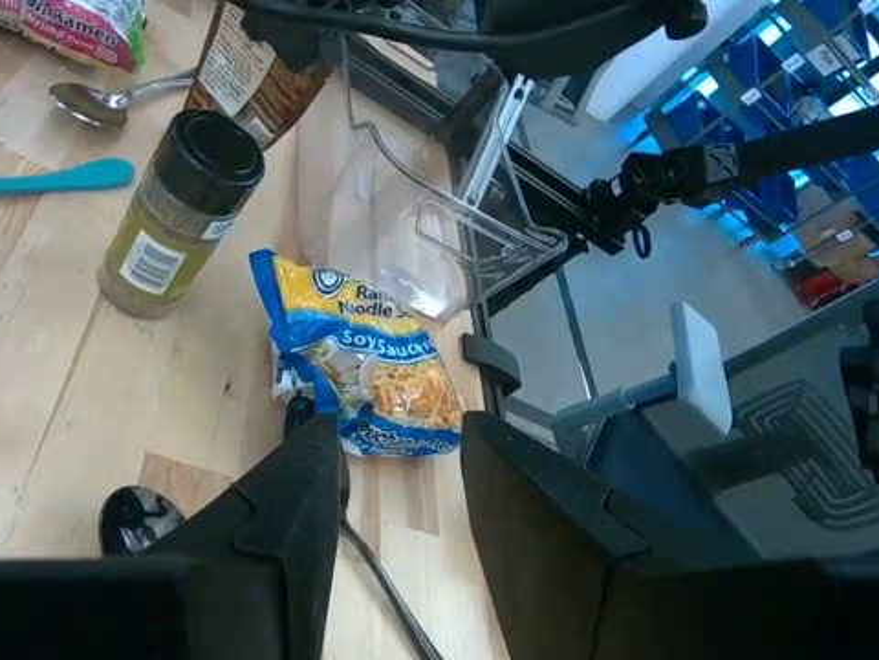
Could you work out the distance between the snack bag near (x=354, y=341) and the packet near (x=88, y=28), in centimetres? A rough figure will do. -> 25 cm
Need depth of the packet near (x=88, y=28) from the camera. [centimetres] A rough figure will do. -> 36 cm
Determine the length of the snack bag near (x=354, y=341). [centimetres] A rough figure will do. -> 14 cm
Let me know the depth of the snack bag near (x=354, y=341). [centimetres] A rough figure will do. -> 33 cm
